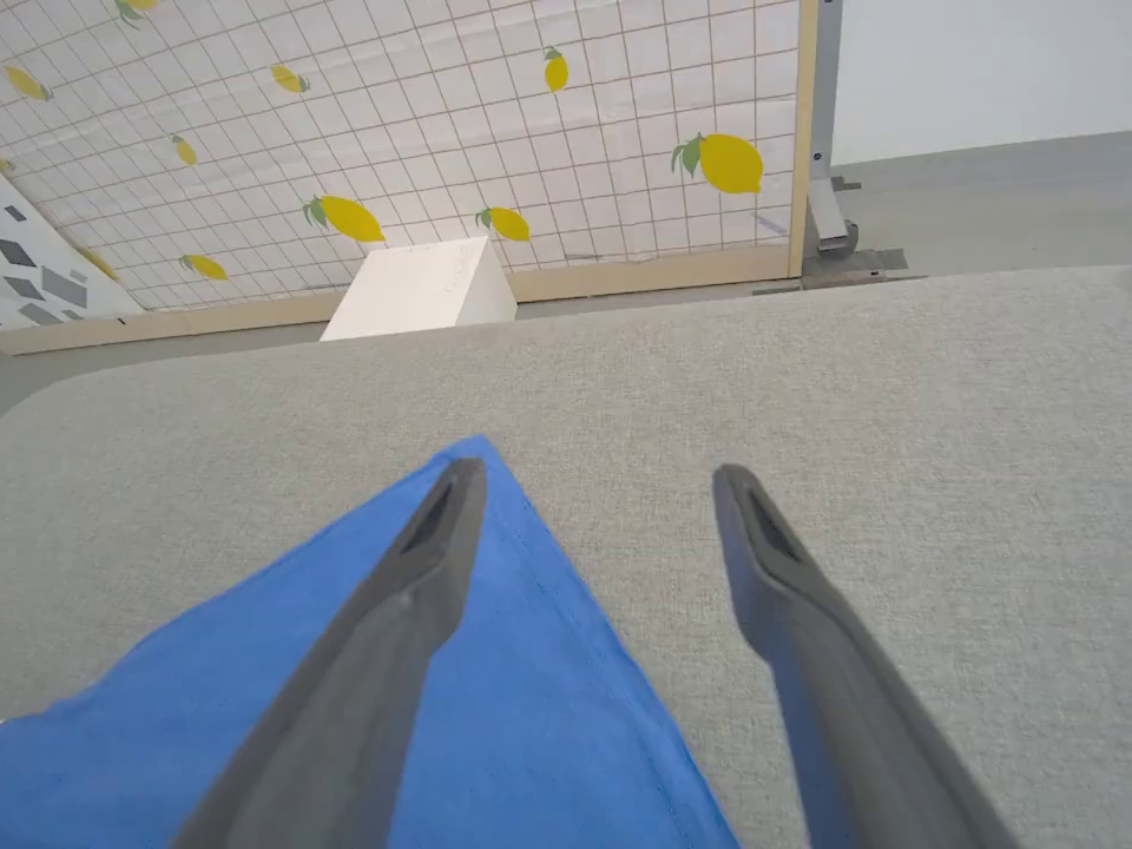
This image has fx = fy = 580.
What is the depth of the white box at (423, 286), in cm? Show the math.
True span ≈ 25.5 cm
Edges: (344, 295), (505, 277)
Apparent span = sqrt((505 - 344)^2 + (295 - 277)^2) = 162 px
Depth = focal length * true span / apparent span = 580 * 25.5 / 162 = 91.3 cm
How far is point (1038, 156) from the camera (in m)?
0.898
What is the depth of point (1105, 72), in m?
0.786
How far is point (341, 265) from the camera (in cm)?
102.2
